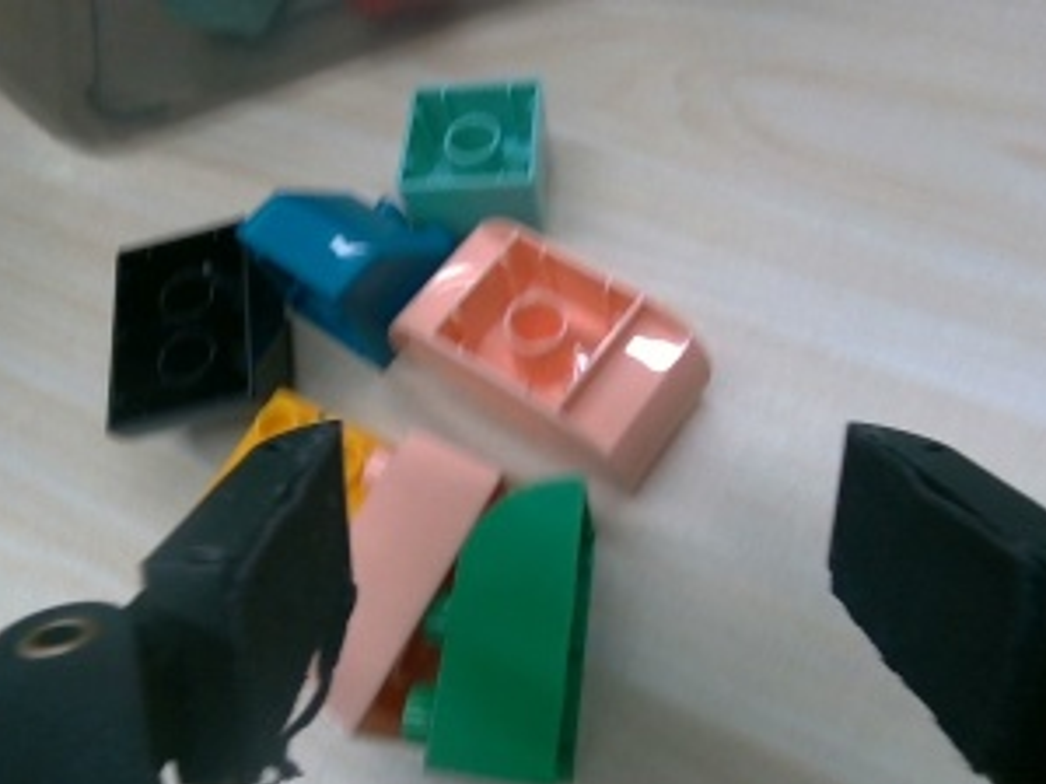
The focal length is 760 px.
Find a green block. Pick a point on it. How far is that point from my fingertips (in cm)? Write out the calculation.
Where the fingertips would meet: at (583, 464), depth ~ 11.2 cm
Green block: at (519, 631), depth ~ 11.8 cm
Ahead = object depth - fingertip depth = 11.8 - 11.2 = 0.6 cm
Right of the fingertips ~ -0.9 cm
Down from the fingertips ~ 2.6 cm
Straight-line distance = sqrt(ahead**2 + right**2 + down**2) = sqrt(0.6**2 + (-0.9)**2 + 2.6**2) = 2.8 cm
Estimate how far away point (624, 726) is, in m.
0.139
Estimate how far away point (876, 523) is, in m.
0.087
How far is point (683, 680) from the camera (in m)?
0.141
